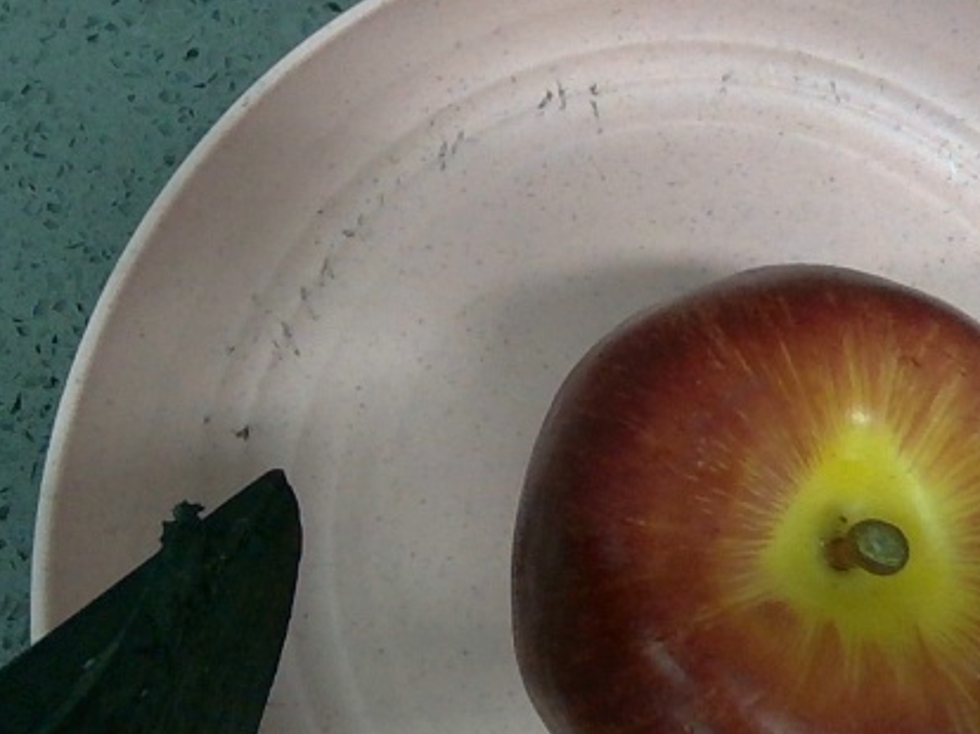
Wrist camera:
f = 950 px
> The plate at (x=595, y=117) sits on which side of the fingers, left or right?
left
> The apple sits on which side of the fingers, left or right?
right
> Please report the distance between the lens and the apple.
10.3 cm
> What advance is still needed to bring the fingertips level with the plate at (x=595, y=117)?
10.4 cm
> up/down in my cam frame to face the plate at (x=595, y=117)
up
